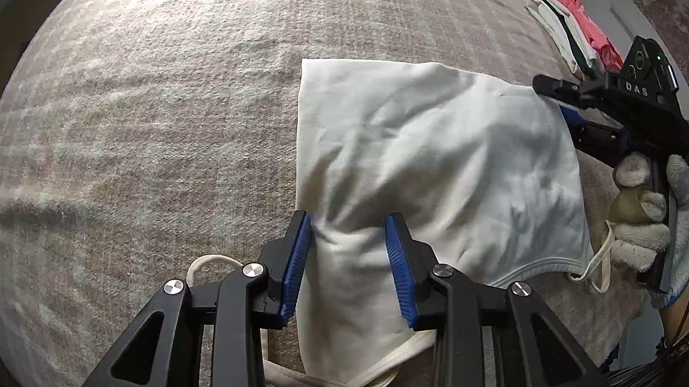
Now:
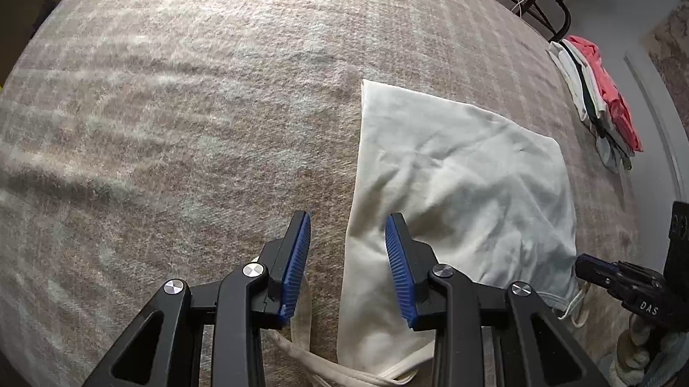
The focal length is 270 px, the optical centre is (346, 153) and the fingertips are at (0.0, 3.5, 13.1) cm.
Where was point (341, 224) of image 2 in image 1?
[291, 216]
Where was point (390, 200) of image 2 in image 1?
[334, 183]
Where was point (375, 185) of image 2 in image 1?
[316, 168]
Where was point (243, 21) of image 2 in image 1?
[186, 24]
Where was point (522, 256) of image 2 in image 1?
[515, 220]
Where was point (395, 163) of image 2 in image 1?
[338, 140]
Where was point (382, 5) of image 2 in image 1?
out of view
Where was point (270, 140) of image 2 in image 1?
[211, 136]
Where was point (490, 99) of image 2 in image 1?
[462, 59]
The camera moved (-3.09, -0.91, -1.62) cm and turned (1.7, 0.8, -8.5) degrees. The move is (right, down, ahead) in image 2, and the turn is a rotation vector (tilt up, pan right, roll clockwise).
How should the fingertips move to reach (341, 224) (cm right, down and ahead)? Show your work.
Same point in image 1: (291, 216)
Lens distortion: small
With the camera's turn undone = (291, 216) rotated by (-1.7, -0.8, 8.5) degrees = (277, 215)
Disparity in x = 277 − 341 = -64 px
Pixels from centre = 277 − 346 = -69 px
Depth = (focal length × move right − pixels from centre × move ahead) / disparity = (270 × (-3.09) − (-69) × (-1.62)) / (-64) = (-834.3 − 111.78) / (-64) = -946.08 / (-64) = 14.8 cm
Right of the camera = (x − centre x) × depth / focal length = (341 − 346) × 14.8 / 270 = -0.3 cm
Down from the camera = (y − centre y) × depth / focal length = (224 − 153) × 14.8 / 270 = 3.9 cm
Offset = (right, down, depth) − fingertips = (-0.3, 3.9, 14.8) − (0.0, 3.5, 13.1) = (-0.3, 0.4, 1.7) cm
Would closing now pinch that exact spot? no
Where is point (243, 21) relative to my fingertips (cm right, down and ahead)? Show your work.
Same point in image 1: (186, 24)
Lens distortion: too large to triangulate
Depth ≈ 18.6 cm
Right of the camera ≈ -8.2 cm
Down from the camera ≈ -10.6 cm
Offset = (right, down, depth) − fingertips = (-8.2, -10.6, 18.6) − (0.0, 3.5, 13.1) = (-8.2, -14.1, 5.5) cm
Would closing now pinch that exact spot? no
